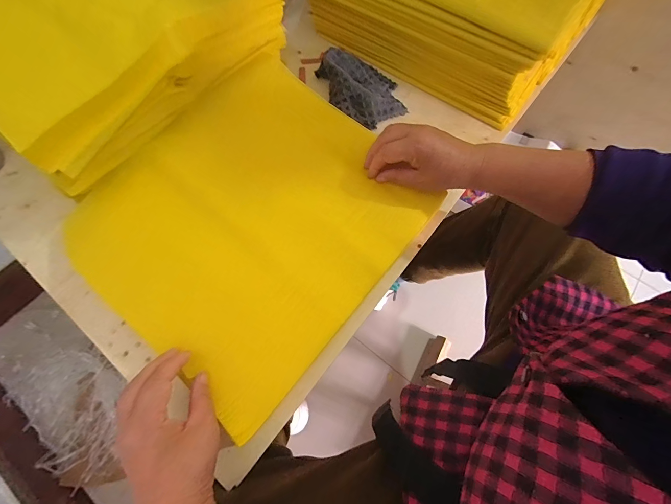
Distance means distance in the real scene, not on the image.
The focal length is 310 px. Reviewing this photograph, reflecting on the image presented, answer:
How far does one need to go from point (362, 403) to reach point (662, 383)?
621 mm

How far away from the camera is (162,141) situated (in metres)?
0.40

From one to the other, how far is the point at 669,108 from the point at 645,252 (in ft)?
2.05

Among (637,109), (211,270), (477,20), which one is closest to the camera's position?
(211,270)

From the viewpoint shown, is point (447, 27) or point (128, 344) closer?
point (128, 344)

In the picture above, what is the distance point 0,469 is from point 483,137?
1.02m

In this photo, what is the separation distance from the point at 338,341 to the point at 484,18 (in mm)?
429

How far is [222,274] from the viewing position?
33.3 centimetres

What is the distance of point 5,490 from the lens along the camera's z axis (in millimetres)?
537

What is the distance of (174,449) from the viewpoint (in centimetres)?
24.0

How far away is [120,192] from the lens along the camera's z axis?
0.38 meters

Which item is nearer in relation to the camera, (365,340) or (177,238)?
(177,238)

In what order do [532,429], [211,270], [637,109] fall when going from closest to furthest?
[532,429], [211,270], [637,109]

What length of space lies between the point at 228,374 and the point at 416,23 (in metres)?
0.50

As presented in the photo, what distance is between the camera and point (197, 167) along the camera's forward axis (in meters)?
0.38

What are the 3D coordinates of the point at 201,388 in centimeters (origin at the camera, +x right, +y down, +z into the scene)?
(-12.4, 12.7, 28.7)

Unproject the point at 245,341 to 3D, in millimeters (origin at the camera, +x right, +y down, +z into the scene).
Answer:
(-91, 91, 313)

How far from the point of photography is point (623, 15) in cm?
60.0

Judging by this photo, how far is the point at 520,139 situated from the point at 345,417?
841 millimetres

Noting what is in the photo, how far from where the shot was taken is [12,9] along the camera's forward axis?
1.125 feet

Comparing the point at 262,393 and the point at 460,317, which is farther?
the point at 460,317

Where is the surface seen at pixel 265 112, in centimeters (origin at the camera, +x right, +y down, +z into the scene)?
(-9.3, -18.5, 40.9)

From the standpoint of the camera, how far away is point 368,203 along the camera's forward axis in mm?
368
